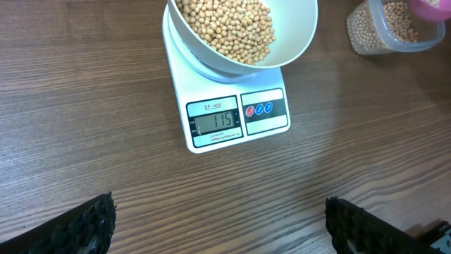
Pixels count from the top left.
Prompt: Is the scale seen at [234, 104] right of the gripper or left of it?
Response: Right

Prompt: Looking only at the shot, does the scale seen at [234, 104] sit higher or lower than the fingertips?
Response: Higher

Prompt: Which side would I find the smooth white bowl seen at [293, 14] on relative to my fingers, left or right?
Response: Right

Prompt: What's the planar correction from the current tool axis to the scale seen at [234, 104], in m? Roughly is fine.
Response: Right by 0.01 m, down by 0.03 m

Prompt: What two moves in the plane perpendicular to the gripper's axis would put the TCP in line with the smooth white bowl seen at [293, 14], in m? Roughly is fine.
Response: Right by 0.08 m, up by 0.07 m

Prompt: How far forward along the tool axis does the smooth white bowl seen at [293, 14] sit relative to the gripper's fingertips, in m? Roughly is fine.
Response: ~0.24 m

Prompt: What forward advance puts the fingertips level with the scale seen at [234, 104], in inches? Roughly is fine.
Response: ~8 in

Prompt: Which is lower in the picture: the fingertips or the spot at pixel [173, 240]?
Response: The spot at pixel [173, 240]

